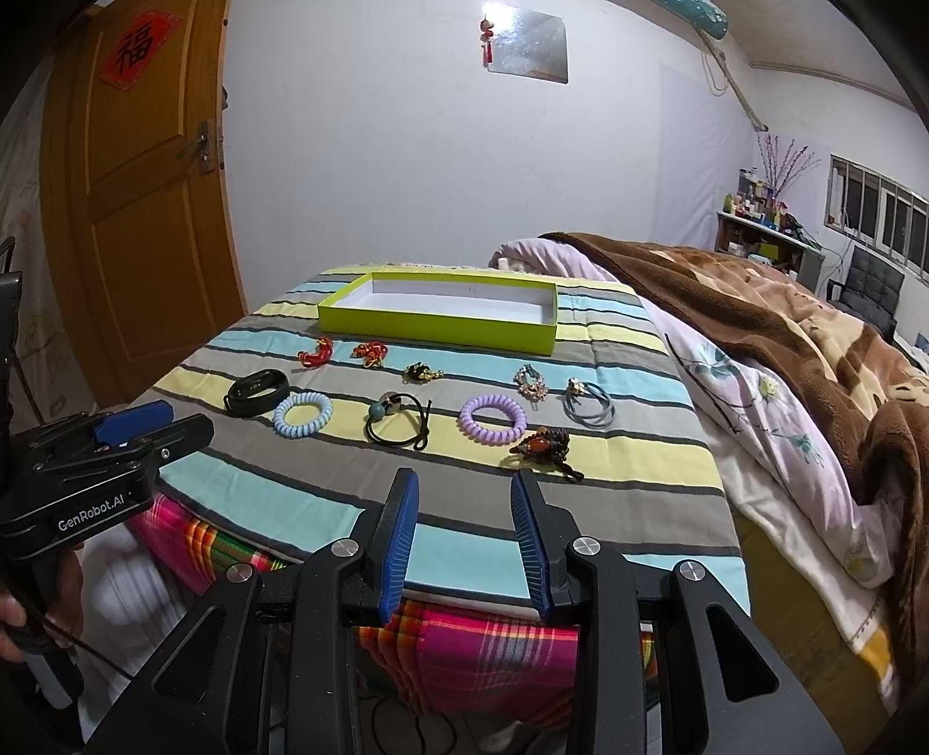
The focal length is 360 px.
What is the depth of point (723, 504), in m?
0.19
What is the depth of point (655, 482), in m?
0.21
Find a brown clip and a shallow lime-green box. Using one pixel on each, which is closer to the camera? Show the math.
Brown clip: pixel (543, 444), depth ≈ 22.6 cm
Shallow lime-green box: pixel (441, 325), depth ≈ 37.0 cm
Compare the depths: 22.6 < 37.0
Closer to the camera: brown clip
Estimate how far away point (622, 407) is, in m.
0.28
